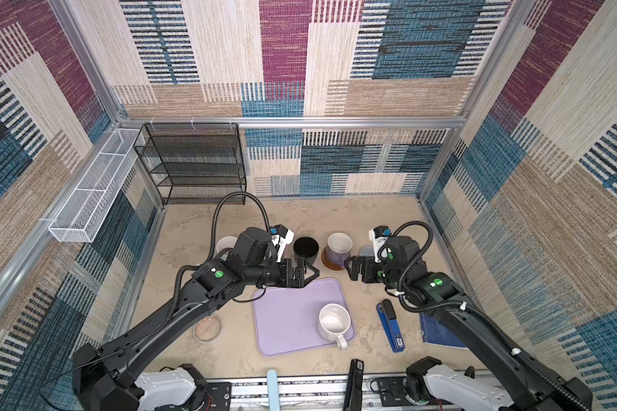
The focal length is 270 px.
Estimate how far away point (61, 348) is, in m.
0.708
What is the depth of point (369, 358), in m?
0.816
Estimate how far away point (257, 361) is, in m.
0.808
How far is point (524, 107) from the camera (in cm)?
73.5
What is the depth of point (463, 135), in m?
0.988
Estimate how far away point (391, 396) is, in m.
0.740
